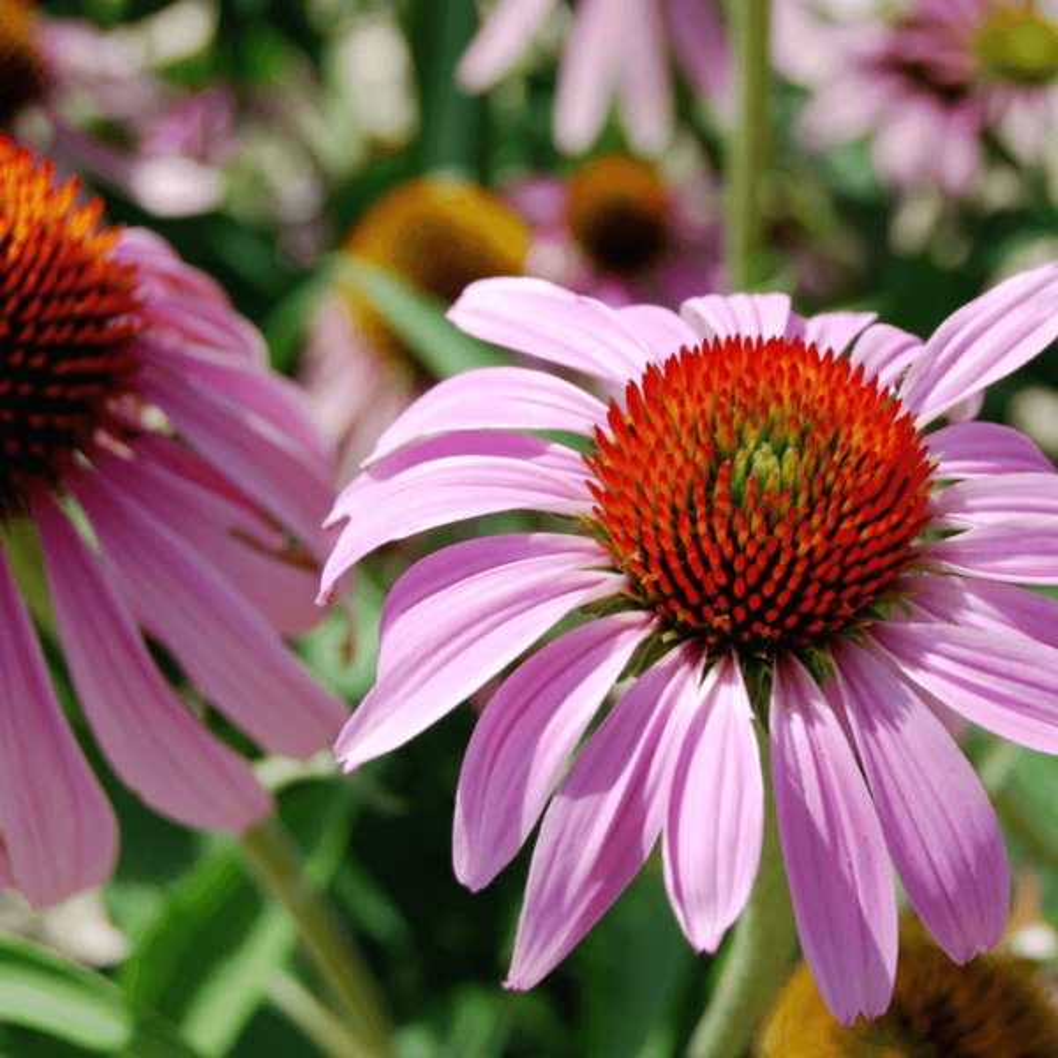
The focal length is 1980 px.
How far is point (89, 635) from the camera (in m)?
0.225
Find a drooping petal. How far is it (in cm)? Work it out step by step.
Position in the image: (831, 850)
Edge pixels: (789, 656), (866, 1016)
Size in pixels = √((866 - 789)² + (1016 - 656)²) = 368 px
True size ≈ 3.3 cm
Distance from the camera = focal length × true size / size in pixels = 1980 × 3.3 / 368 = 17.8 cm
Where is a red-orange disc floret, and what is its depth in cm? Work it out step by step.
Position in the image: (760, 494)
Edge pixels: (588, 462), (923, 522)
Size in pixels = √((923 - 588)² + (522 - 462)²) = 340 px
True size ≈ 3.4 cm
Distance from the camera = focal length × true size / size in pixels = 1980 × 3.4 / 340 = 19.8 cm
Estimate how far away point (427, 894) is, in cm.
37.2
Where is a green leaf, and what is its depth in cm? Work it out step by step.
Position in the image: (417, 320)
Edge pixels: (334, 260), (496, 365)
Size in pixels = √((496 - 334)² + (365 - 260)²) = 193 px
True size ≈ 2.8 cm
Distance from the camera = focal length × true size / size in pixels = 1980 × 2.8 / 193 = 28.7 cm
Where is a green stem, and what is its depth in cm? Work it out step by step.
Position in the image: (320, 933)
Edge pixels: (258, 826), (390, 1053)
Size in pixels = √((390 - 258)² + (1053 - 826)²) = 263 px
True size ≈ 3.3 cm
Distance from the camera = focal length × true size / size in pixels = 1980 × 3.3 / 263 = 24.8 cm
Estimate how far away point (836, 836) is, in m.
0.180
